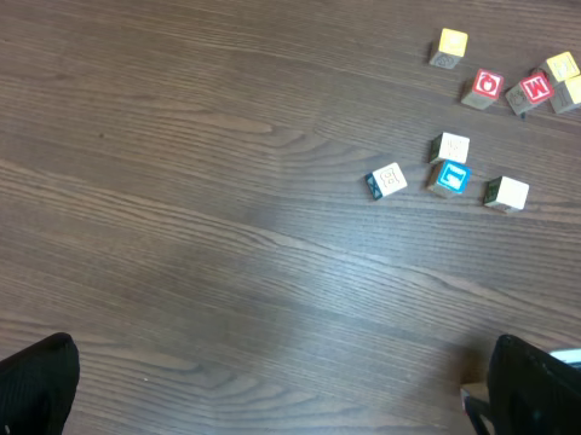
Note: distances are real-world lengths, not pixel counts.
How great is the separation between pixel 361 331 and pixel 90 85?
0.43 meters

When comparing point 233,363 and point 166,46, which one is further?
point 166,46

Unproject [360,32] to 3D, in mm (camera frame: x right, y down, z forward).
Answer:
(86, -230, 489)

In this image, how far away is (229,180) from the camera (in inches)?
17.93

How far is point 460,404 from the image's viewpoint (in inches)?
17.02

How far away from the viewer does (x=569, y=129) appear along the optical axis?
1.579 feet

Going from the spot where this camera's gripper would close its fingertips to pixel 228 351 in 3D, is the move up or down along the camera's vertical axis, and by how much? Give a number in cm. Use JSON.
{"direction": "down", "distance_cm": 11.3}

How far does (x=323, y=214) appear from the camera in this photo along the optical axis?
17.89 inches

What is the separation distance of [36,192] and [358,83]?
40.1 centimetres

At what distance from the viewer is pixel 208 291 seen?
0.44 m

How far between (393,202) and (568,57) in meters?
0.26

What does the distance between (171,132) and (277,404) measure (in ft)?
1.09

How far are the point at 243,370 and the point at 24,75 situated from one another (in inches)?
17.21

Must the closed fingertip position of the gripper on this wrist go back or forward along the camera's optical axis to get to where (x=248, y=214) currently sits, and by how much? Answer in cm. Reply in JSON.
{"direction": "forward", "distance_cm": 35.6}

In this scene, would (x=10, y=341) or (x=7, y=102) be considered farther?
(x=7, y=102)

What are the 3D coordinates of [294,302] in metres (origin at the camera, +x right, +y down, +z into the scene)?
(0.004, 0.095, 0.440)

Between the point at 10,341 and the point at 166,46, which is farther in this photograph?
the point at 166,46

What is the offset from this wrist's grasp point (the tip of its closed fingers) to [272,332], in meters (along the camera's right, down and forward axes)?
(-0.016, 0.094, 0.339)

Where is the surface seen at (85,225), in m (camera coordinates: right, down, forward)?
(-0.235, 0.009, 0.441)

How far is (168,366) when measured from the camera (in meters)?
0.42

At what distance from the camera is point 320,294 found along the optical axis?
44.2 cm

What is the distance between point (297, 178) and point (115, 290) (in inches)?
9.51

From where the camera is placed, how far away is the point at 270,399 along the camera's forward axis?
425 mm

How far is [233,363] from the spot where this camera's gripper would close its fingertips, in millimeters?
361

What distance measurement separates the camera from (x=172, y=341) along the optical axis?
0.43 meters
